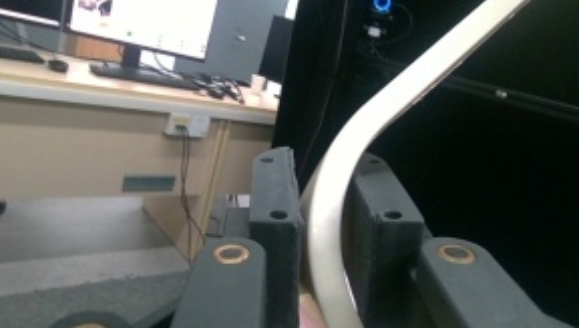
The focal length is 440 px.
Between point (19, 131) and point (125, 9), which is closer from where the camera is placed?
point (19, 131)

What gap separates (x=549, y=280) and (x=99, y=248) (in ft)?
5.10

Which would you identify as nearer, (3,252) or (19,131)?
(19,131)

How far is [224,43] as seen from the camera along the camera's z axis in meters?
4.58

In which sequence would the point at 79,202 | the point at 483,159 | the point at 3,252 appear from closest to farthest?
1. the point at 483,159
2. the point at 3,252
3. the point at 79,202

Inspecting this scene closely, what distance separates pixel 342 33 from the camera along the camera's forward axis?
58.65 inches

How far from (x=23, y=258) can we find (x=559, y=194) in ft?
5.63

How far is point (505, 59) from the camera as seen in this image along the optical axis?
1211 mm

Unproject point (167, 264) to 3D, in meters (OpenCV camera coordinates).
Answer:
(-0.501, 0.413, 1.775)

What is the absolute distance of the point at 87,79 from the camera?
1.44 m

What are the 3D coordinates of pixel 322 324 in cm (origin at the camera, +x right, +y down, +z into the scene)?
(0.6, 3.1, 8.5)

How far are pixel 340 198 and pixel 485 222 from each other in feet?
4.26

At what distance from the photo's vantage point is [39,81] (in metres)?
1.26

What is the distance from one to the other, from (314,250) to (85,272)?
170.7cm

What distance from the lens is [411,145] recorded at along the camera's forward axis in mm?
1446

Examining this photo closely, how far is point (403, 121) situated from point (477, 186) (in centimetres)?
32.3

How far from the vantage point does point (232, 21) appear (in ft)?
14.93

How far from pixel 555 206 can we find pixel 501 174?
154mm

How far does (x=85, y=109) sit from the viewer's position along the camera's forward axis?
1372 mm

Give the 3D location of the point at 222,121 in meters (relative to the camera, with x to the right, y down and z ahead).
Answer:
(-0.266, -0.166, 1.704)

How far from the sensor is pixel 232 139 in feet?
5.80

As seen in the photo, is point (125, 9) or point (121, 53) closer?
point (125, 9)

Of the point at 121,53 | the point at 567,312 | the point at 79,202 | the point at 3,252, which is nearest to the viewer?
the point at 567,312
